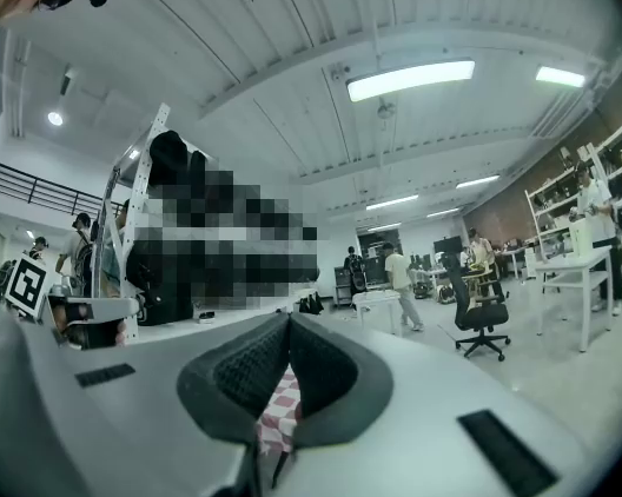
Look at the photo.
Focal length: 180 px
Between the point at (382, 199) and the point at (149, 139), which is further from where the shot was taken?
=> The point at (382, 199).
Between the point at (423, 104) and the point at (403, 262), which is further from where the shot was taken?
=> The point at (403, 262).
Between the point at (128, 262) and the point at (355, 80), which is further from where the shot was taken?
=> The point at (355, 80).
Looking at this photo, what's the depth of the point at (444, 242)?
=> Around 4.80 m.
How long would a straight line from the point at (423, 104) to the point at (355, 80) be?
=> Around 1.27 m.
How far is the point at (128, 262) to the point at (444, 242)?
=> Around 6.37 m.
